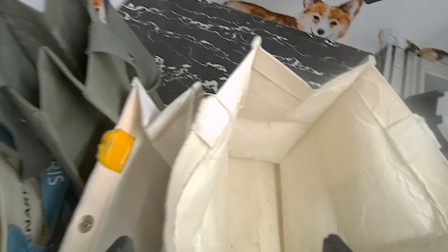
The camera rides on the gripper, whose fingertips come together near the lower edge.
(1) From the tips of the fingers, how far forward along the approach axis is the grey-green bag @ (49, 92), in inches?
Solution: around 6.7 inches
(2) Is the grey-green bag found on the right side of the jaws from the camera's view? Yes or no?
Solution: no
